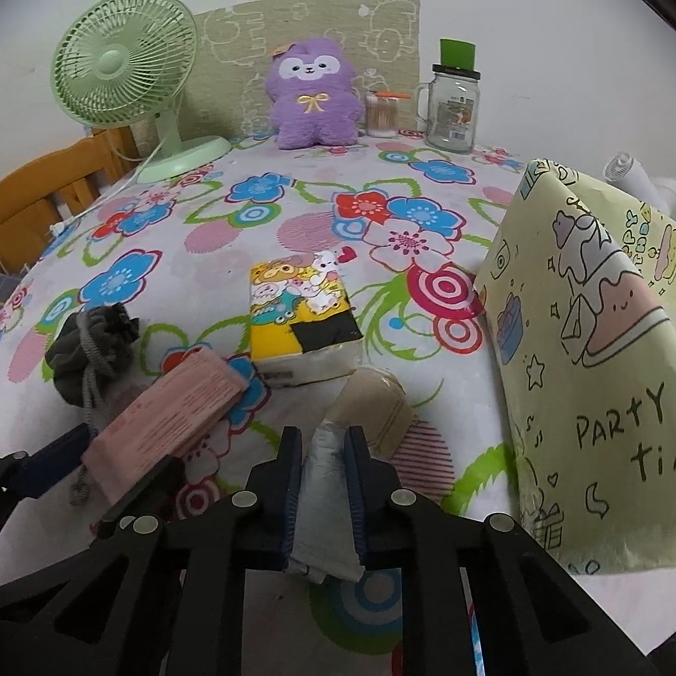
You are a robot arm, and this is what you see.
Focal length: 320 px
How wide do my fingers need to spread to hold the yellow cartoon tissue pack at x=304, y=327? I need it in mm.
around 48 millimeters
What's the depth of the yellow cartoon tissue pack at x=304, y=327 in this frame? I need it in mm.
around 147 millimeters
